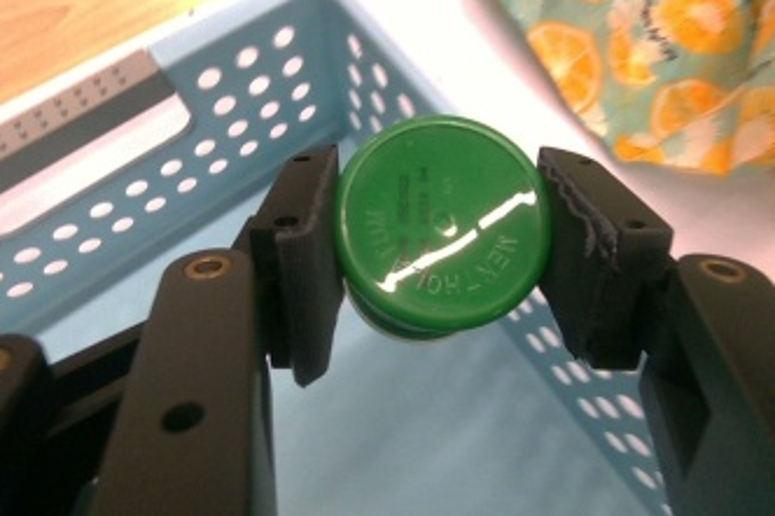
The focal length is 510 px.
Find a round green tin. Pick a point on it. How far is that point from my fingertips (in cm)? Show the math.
Where the fingertips would meet: at (426, 214), depth ≈ 10.8 cm
Round green tin: at (442, 236), depth ≈ 9.5 cm
Forward = object depth − fingertip depth = 9.5 − 10.8 = -1.3 cm
Right of the fingertips ≈ 0.2 cm
Down from the fingertips ≈ 0.5 cm
Distance = √(forward² + right² + down²) = √((-1.3)² + 0.2² + 0.5²) = 1.4 cm
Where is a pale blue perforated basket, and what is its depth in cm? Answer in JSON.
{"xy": [260, 71], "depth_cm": 18.5}
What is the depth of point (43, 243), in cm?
18.4
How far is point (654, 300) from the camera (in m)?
0.081
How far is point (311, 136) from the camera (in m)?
0.236
